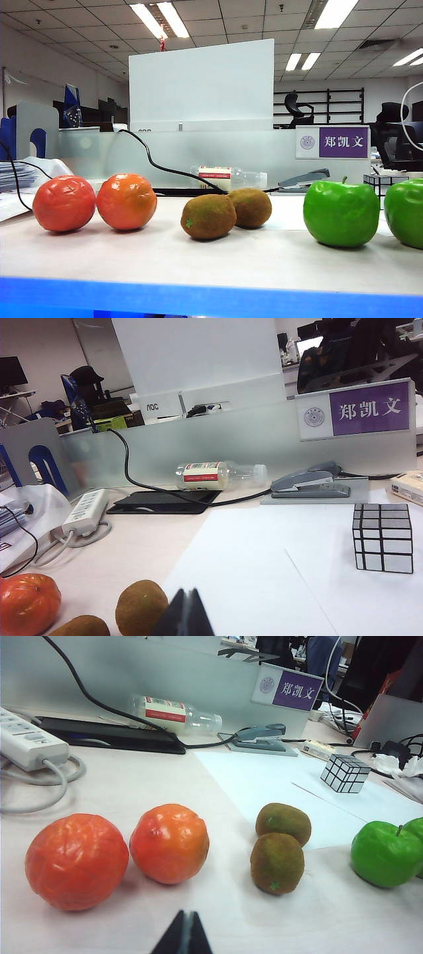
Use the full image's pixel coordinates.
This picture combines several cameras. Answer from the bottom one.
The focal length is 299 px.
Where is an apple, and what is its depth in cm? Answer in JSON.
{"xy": [386, 853], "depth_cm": 35.0}
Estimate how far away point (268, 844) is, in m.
0.325
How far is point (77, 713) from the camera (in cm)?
61.7
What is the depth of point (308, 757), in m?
0.741
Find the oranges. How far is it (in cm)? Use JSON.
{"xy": [77, 860], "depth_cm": 22.3}
